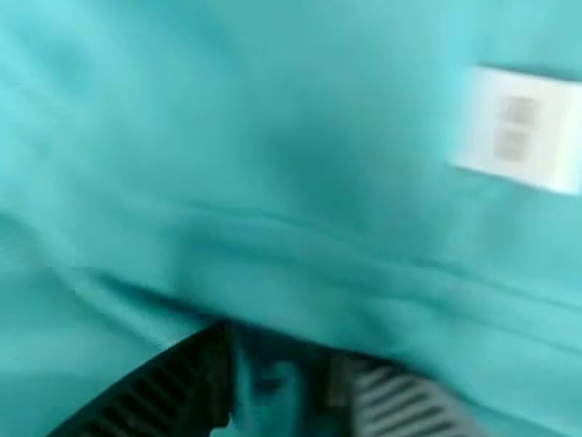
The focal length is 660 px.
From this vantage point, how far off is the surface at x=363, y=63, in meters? about 0.112 m
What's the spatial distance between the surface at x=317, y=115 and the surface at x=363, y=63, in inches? about 0.5 in
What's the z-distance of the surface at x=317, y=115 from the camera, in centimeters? about 11.6 cm
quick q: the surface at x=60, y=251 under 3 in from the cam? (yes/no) no
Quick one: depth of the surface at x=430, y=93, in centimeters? about 11.1 cm
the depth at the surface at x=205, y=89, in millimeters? about 122 mm
